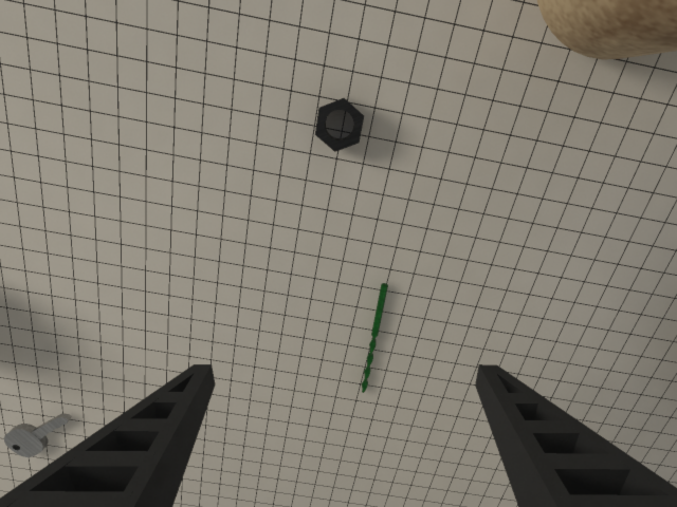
Prompt: Compute the norm of the vector from the key @ (33,436) to the spot at (55,390).
Response: roughly 3.2 cm

Prompt: How much greater is the camera distance to the spot at (478,450) than to the spot at (237,173)?
Response: It's 5.2 cm farther away.

Prompt: Report the point-to-point distance between the nut @ (339,142) and the spot at (478,450).
Response: 17.3 cm or so.

Prompt: what's the real distance the spot at (166,212) to the spot at (351,322)
Response: About 9.2 cm, straight-line.

Prompt: Is the key @ (33,436) further away from the camera than the nut @ (339,142)? True or false?
Response: true

Prompt: Say the depth of the spot at (55,390).
Response: Its depth is about 19.4 cm.

Prompt: I want the one farther from the camera, the spot at (166,212) or the spot at (295,373).
Response: The more distant is the spot at (295,373).

